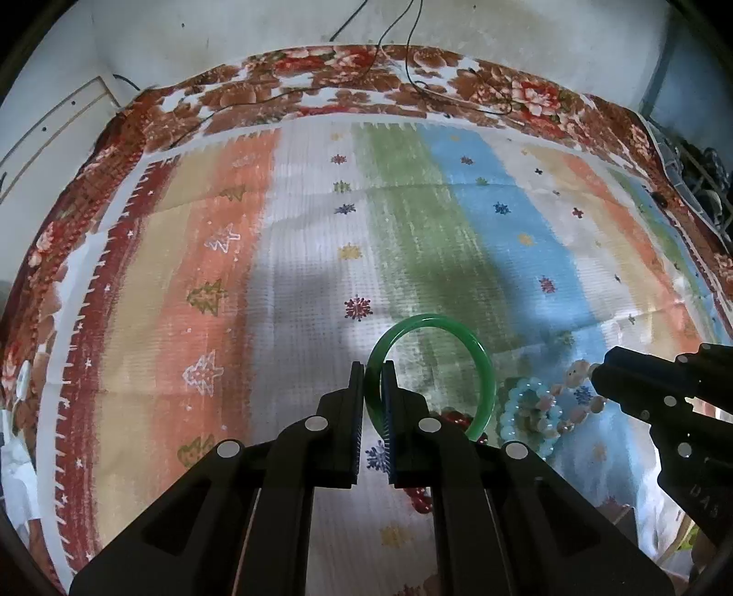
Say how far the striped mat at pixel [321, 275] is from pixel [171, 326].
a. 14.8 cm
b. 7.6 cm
a. 14.8 cm

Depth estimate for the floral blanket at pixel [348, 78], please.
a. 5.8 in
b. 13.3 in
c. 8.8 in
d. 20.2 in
d. 20.2 in

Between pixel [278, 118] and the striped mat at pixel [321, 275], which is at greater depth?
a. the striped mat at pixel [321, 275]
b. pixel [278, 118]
b. pixel [278, 118]

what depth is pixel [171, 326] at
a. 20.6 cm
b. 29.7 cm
a. 20.6 cm

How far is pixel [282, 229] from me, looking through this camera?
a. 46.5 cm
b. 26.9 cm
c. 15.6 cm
b. 26.9 cm

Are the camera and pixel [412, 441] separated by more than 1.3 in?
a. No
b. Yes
b. Yes

